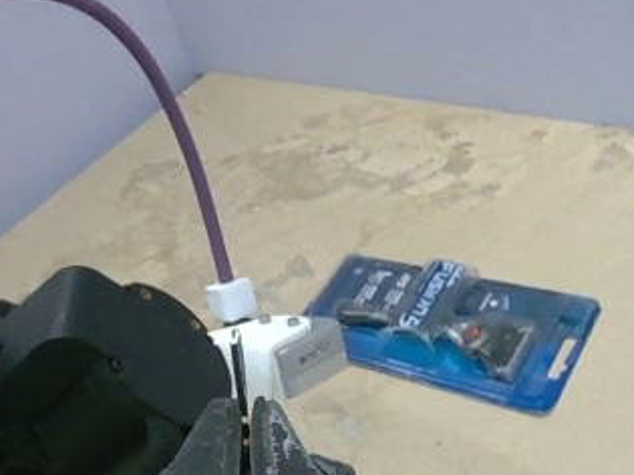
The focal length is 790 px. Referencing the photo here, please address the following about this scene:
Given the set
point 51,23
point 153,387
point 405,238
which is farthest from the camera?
point 51,23

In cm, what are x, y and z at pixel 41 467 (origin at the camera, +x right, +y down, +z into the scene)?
(-9.2, 7.6, 25.0)

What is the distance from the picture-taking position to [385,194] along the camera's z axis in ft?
2.285

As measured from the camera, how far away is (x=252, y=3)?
0.867 meters

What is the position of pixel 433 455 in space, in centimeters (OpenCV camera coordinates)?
(7.0, 13.3, 47.7)

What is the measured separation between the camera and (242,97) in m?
0.912

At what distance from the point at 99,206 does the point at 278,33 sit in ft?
0.874

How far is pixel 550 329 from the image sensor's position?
1.735ft

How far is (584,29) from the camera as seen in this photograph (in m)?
0.650

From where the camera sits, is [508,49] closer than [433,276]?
No

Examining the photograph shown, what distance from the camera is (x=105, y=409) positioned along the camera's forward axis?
23.9cm

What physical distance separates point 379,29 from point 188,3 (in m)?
0.269

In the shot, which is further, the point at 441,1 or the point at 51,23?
the point at 51,23

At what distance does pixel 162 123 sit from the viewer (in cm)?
91.6

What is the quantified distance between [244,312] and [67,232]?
0.472 metres

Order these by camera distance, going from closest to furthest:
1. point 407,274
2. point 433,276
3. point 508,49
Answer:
point 433,276 < point 407,274 < point 508,49

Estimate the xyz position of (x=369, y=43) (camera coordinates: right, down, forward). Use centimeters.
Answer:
(4.9, -18.6, 80.0)

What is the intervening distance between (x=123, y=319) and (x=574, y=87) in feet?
1.776

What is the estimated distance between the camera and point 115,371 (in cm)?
23.3

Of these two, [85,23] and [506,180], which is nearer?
[506,180]

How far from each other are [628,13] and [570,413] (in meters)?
0.315

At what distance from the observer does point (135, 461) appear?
0.249 m

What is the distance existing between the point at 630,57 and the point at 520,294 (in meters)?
0.218
